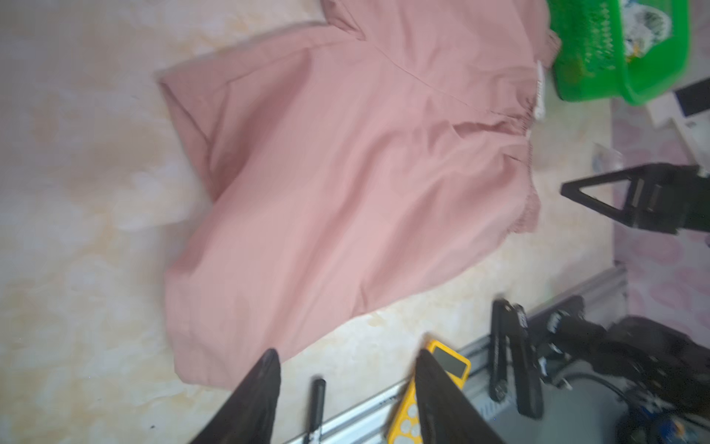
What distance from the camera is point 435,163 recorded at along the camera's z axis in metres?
0.340

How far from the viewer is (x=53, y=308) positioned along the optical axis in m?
0.193

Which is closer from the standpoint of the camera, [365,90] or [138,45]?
[138,45]

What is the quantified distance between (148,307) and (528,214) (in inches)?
20.32

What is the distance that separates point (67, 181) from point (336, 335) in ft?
0.902

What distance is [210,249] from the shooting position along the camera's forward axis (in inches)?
8.43

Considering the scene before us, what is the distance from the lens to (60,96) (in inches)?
7.47

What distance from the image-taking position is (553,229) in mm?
468

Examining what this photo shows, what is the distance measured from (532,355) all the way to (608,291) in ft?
1.219

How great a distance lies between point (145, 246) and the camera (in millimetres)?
216

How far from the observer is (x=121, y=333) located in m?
0.211

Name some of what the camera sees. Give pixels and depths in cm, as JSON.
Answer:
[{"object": "green basket", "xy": [587, 57], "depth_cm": 39.1}]

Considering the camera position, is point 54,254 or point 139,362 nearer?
point 54,254

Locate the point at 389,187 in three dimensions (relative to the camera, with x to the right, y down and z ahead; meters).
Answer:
(0.053, -0.040, 0.311)

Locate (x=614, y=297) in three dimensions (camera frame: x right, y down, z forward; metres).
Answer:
(0.619, 0.164, 0.573)

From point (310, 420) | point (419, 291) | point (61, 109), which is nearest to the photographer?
point (61, 109)

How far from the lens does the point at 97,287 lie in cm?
20.4

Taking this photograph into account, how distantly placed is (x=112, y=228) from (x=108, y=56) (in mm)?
130
